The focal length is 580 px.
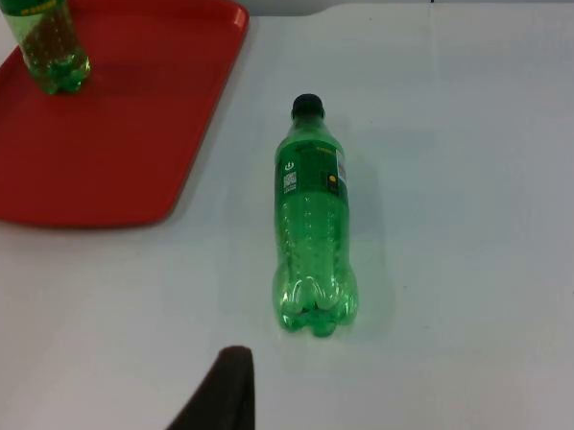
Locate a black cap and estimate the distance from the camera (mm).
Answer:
(308, 104), 550 mm

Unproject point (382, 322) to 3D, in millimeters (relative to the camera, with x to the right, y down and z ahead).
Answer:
(72, 81, 439)

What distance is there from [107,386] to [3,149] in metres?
0.300

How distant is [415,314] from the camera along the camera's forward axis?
1.452ft

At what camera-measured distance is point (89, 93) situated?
0.643 meters

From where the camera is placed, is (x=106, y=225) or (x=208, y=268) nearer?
(x=208, y=268)

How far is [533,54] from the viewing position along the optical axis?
2.118 ft

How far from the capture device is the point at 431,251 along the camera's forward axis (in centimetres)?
48.0

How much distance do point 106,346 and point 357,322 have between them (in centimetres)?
19.0

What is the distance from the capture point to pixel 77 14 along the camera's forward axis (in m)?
0.749

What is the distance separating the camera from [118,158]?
571 millimetres

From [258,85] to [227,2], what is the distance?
0.144 meters

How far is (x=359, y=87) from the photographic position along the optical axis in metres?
0.627

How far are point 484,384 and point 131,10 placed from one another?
60.1 cm

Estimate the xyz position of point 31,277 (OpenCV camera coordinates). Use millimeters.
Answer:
(-212, 52, 485)

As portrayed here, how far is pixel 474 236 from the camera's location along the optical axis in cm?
48.8

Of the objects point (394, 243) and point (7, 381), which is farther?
point (394, 243)

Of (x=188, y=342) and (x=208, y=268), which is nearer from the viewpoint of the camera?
(x=188, y=342)
